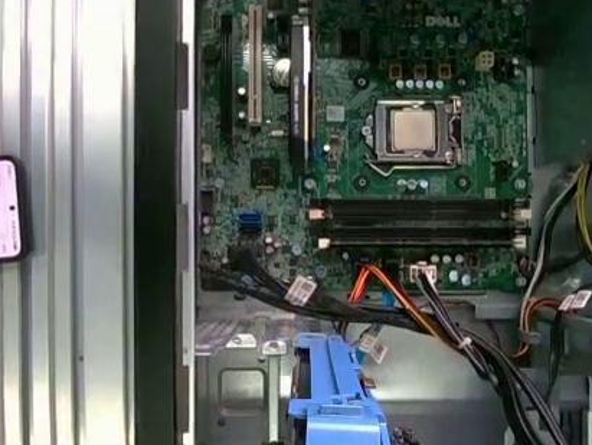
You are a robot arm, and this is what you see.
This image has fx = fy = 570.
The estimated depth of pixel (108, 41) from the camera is 17.5 inches.
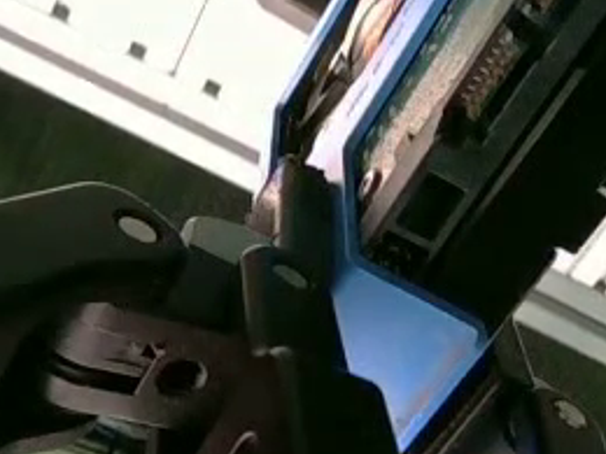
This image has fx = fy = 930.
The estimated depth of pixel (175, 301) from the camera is 4.5 inches.
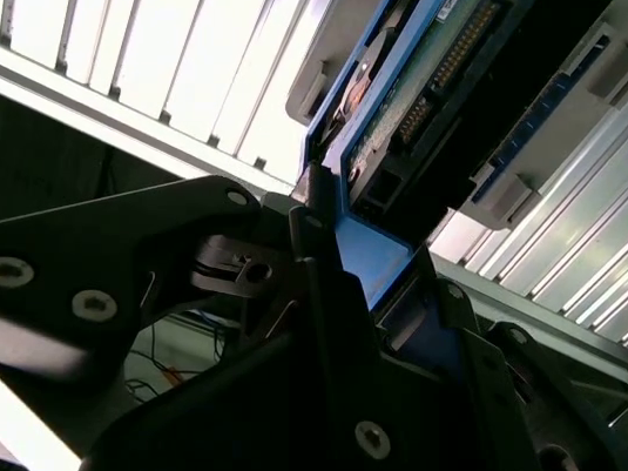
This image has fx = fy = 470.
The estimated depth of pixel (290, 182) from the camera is 15.0 inches.
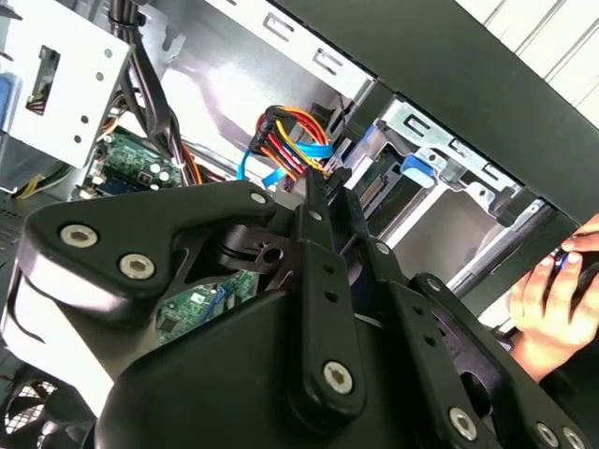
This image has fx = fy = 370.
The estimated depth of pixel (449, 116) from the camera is 6.0 inches.
